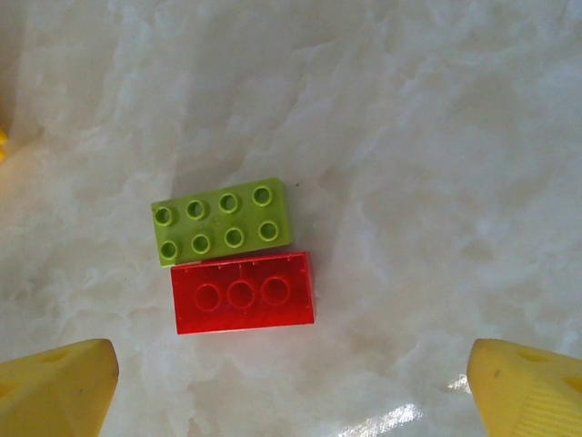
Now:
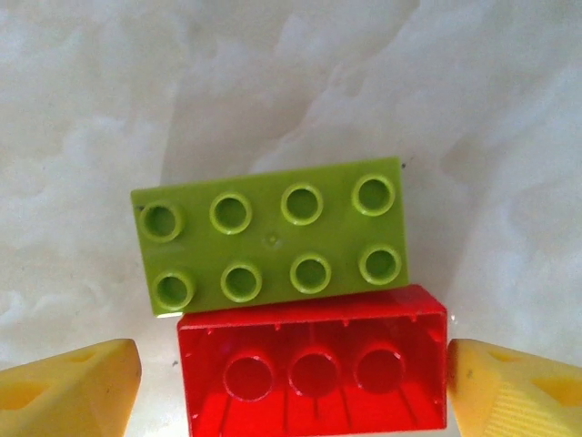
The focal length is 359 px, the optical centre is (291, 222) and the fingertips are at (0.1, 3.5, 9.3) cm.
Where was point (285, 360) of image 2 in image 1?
[225, 287]
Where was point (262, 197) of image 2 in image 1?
[210, 200]
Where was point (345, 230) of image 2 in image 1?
[249, 214]
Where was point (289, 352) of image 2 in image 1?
[227, 283]
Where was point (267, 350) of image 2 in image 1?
[216, 281]
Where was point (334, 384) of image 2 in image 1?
[251, 299]
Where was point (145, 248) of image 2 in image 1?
[156, 229]
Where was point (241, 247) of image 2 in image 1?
[200, 226]
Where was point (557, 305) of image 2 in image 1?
[402, 262]
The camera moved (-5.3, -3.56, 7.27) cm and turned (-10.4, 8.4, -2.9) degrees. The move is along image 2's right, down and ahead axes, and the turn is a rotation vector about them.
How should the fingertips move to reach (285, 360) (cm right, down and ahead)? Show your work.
Same point in image 1: (225, 287)
Lens distortion: small
With the camera's turn undone = (225, 287) rotated by (10.4, -8.4, 2.9) degrees = (168, 217)
Shift in y = 217 − 360 = -143 px
Pixels from centre = 217 − 222 = -5 px
Depth = (focal length × move down − pixels from centre × move ahead) ÷ shift = (359 × (-3.56) − (-5) × 7.27) ÷ (-143) = (-1278.04 − (-36.35)) ÷ (-143) = -1241.69 ÷ (-143) = 8.7 cm
Right of the camera = (x − centre x) × depth ÷ focal length = (285 − 291) × 8.7 ÷ 359 = -0.1 cm
Down from the camera = (y − centre y) × depth ÷ focal length = (360 − 222) × 8.7 ÷ 359 = 3.3 cm
Offset = (right, down, depth) − fingertips = (-0.1, 3.3, 8.7) − (0.1, 3.5, 9.3) = (-0.2, -0.2, -0.6) cm
Between the fingers? yes
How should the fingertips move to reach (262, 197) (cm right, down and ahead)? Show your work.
Same point in image 1: (210, 200)
Lens distortion: small
With the camera's turn undone = (210, 200) rotated by (10.4, -8.4, 2.9) degrees = (152, 125)
Shift in x = 152 − 262 = -110 px
Pixels from centre = 152 − 291 = -139 px
Depth = (focal length × move right − pixels from centre × move ahead) ÷ shift = (359 × (-5.3) − (-139) × 7.27) ÷ (-110) = (-1902.7 − (-1010.53)) ÷ (-110) = -892.17 ÷ (-110) = 8.1 cm
Right of the camera = (x − centre x) × depth ÷ focal length = (262 − 291) × 8.1 ÷ 359 = -0.7 cm
Down from the camera = (y − centre y) × depth ÷ focal length = (197 − 222) × 8.1 ÷ 359 = -0.6 cm
Offset = (right, down, depth) − fingertips = (-0.7, -0.6, 8.1) − (0.1, 3.5, 9.3) = (-0.8, -4.1, -1.2) cm
Between the fingers? no
